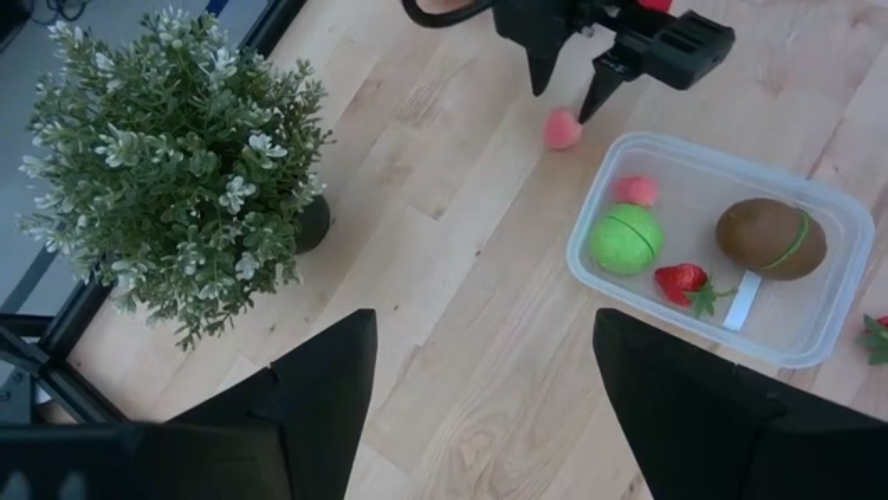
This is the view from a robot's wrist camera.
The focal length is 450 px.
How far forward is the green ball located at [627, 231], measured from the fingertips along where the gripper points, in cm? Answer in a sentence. The fingertips would draw level with the green ball located at [627, 231] after a forward move of 21.3 cm.
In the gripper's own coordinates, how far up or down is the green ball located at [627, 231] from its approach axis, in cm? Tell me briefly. The gripper should go 3.9 cm down.
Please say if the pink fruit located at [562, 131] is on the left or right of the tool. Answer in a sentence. Horizontally, the pink fruit located at [562, 131] is offset from the gripper to the right.
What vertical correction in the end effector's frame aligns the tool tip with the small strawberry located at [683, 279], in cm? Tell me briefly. Move the gripper 7.1 cm down.
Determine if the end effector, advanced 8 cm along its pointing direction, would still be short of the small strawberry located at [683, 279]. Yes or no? Yes
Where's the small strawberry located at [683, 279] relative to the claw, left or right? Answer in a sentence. Aligning the TCP with the small strawberry located at [683, 279] requires a shift to the right.
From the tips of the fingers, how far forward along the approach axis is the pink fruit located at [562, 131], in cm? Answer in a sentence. For the fingertips to be even with the pink fruit located at [562, 131], the arm must advance 29.5 cm.
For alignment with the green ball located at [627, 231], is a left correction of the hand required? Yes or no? No
